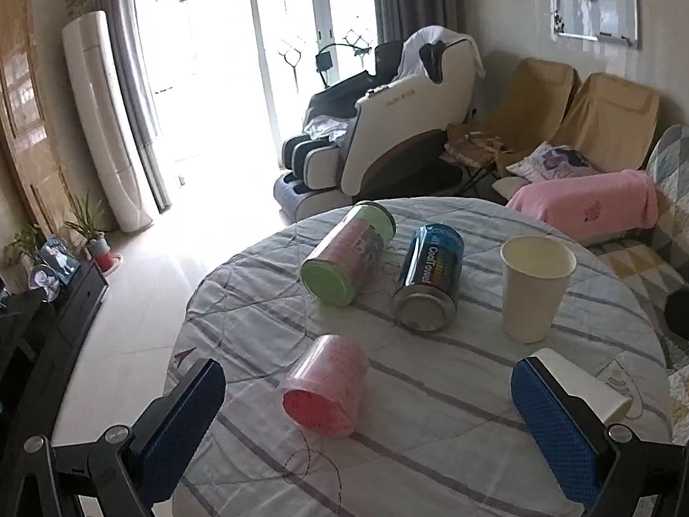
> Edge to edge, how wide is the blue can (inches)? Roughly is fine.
2 inches wide.
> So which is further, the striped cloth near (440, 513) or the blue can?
The blue can is more distant.
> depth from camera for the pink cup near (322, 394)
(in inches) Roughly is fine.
It's roughly 9 inches from the lens.
